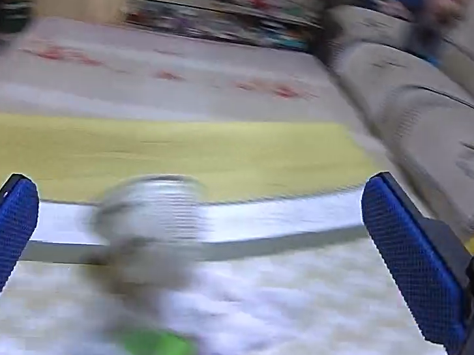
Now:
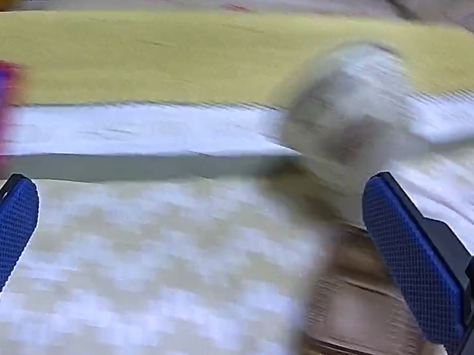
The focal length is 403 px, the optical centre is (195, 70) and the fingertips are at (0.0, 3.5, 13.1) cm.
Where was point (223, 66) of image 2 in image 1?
[69, 170]
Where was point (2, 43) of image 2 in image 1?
out of view
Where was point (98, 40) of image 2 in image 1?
out of view
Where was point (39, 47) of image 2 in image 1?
out of view
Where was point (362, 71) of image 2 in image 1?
[136, 200]
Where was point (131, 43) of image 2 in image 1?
[11, 148]
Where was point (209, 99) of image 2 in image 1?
[56, 197]
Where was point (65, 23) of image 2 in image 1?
out of view
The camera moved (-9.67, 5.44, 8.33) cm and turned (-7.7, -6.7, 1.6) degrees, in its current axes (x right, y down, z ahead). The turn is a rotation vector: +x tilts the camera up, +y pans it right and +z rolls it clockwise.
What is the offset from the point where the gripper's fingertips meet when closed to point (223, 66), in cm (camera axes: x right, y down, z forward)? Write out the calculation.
Match in image 1: (69, 170)
Lens distortion: too large to triangulate
Estimated depth ≈ 34.4 cm
Right of the camera = (x - centre x) * depth / focal length = (223 - 195) * 34.4 / 403 = 2.4 cm
Down from the camera = (y - centre y) * depth / focal length = (66 - 70) * 34.4 / 403 = -0.3 cm
Offset = (right, down, depth) - fingertips = (2.4, -0.3, 34.4) - (0.0, 3.5, 13.1) = (2.4, -3.8, 21.3) cm
If I closed now, would that point be between the fingertips? no
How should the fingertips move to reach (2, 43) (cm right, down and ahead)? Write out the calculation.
Match in image 1: out of view, so can't triangulate
Estimated depth ≈ 32.6 cm
Right of the camera ≈ -17.1 cm
Down from the camera ≈ -2.4 cm
Offset = (right, down, depth) - fingertips = (-17.1, -2.4, 32.6) - (0.0, 3.5, 13.1) = (-17.1, -5.9, 19.5) cm
If I closed now, would that point be between the fingertips? no
